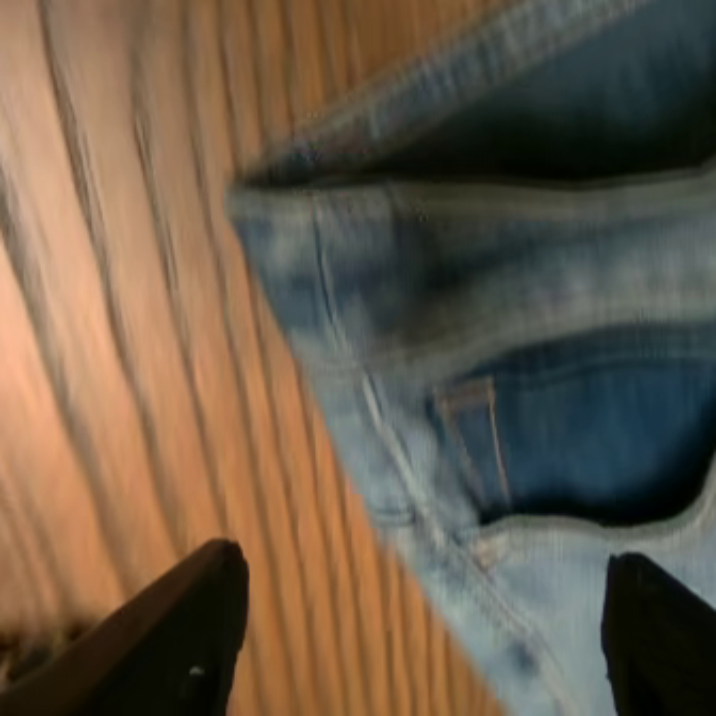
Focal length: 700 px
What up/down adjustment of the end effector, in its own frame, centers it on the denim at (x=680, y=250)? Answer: up: 0.023 metres
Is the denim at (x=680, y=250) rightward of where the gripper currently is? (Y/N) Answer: Y
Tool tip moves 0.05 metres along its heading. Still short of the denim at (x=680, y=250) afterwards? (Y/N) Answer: Y
